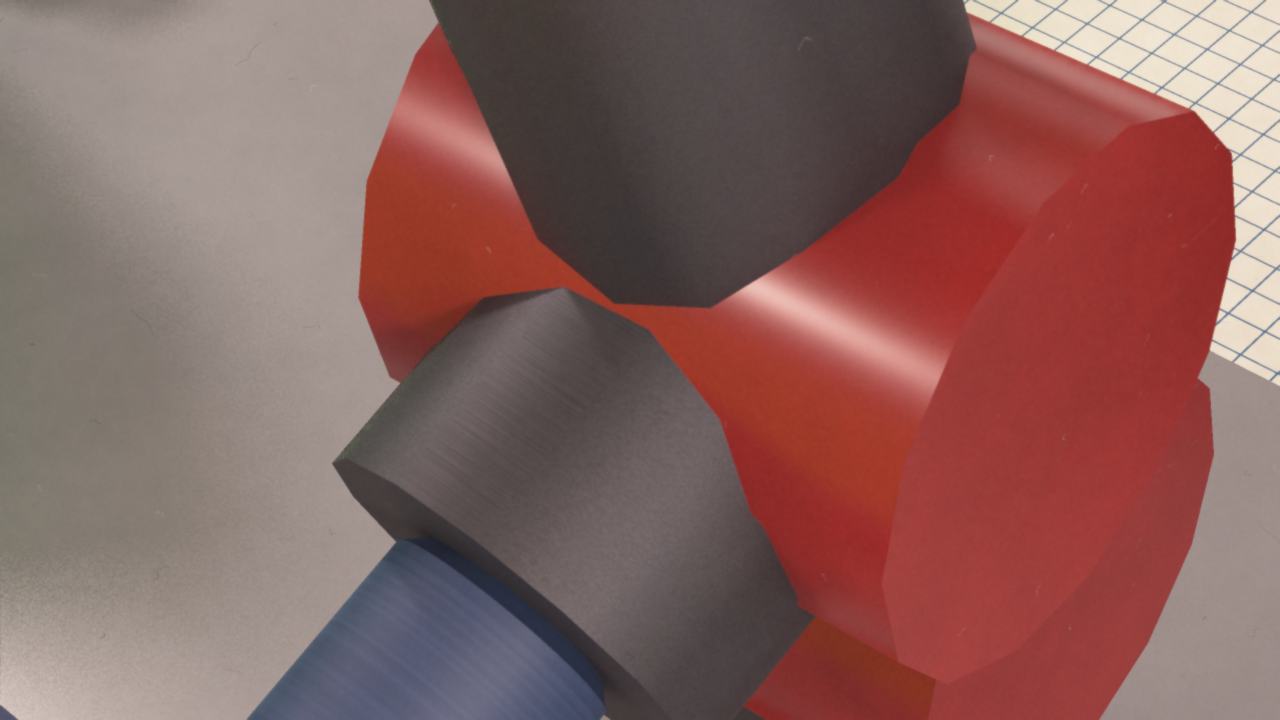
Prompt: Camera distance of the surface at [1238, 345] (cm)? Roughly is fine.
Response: 212 centimetres

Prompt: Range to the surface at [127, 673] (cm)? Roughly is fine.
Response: 78 centimetres

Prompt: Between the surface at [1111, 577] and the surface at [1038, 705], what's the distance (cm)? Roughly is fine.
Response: 3 centimetres

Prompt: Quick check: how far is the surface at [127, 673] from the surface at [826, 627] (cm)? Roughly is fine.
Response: 27 centimetres

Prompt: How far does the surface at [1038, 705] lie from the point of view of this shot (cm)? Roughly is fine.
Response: 59 centimetres

